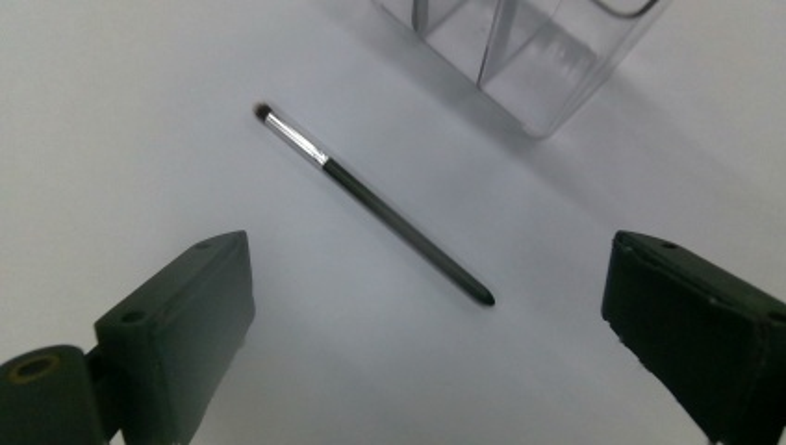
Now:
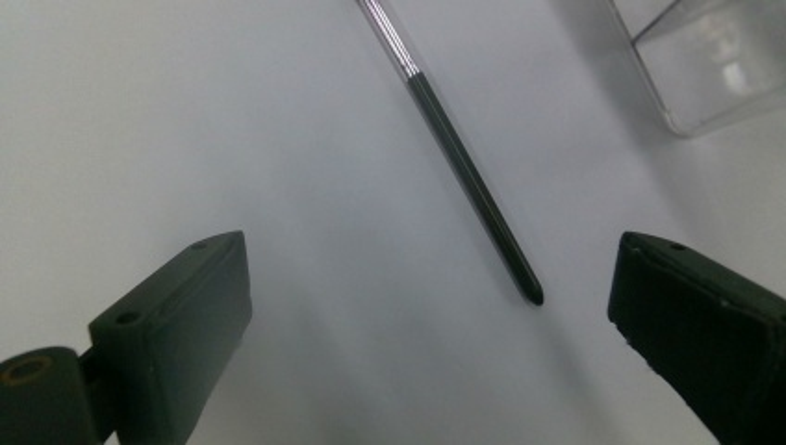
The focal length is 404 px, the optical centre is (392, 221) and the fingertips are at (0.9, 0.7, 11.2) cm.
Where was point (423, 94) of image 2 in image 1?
[339, 174]
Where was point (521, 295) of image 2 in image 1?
[471, 299]
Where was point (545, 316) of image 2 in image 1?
[500, 316]
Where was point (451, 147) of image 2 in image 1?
[370, 203]
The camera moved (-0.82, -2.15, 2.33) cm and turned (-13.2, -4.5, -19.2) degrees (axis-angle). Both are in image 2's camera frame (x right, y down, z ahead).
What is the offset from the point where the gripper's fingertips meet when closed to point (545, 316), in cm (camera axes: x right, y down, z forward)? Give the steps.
Match in image 1: (500, 316)
Lens distortion: small
Corrected for the turn = (500, 316) rotated by (13.2, 4.5, 19.2) degrees = (508, 259)
Disparity in y = 259 - 316 = -57 px
Pixels from centre = 259 - 221 = 38 px
Depth = (focal length * move down - pixels from centre * move ahead) / disparity = (404 * (-2.15) - 38 * 2.33) / (-57) = (-868.6 - 88.54) / (-57) = -957.14 / (-57) = 16.8 cm
Right of the camera = (x - centre x) * depth / focal length = (545 - 392) * 16.8 / 404 = 6.4 cm
Down from the camera = (y - centre y) * depth / focal length = (316 - 221) * 16.8 / 404 = 4.0 cm
From the fingertips = (right, down, depth) - fingertips = (6.4, 4.0, 16.8) - (0.9, 0.7, 11.2) = (5.5, 3.3, 5.6) cm
Between the fingers? no
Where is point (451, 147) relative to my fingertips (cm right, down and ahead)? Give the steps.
Match in image 1: (370, 203)
Lens distortion: small
Corrected for the turn = (370, 203) rotated by (13.2, 4.5, 19.2) degrees = (424, 108)
Disparity in y = 108 - 147 = -39 px
Pixels from centre = 108 - 221 = -113 px
Depth = (focal length * move down - pixels from centre * move ahead) / disparity = (404 * (-2.15) - (-113) * 2.33) / (-39) = (-868.6 - (-263.29)) / (-39) = -605.31 / (-39) = 15.5 cm
Right of the camera = (x - centre x) * depth / focal length = (451 - 392) * 15.5 / 404 = 2.3 cm
Down from the camera = (y - centre y) * depth / focal length = (147 - 221) * 15.5 / 404 = -2.8 cm
From the fingertips = (right, down, depth) - fingertips = (2.3, -2.8, 15.5) - (0.9, 0.7, 11.2) = (1.4, -3.5, 4.3) cm
Between the fingers? no
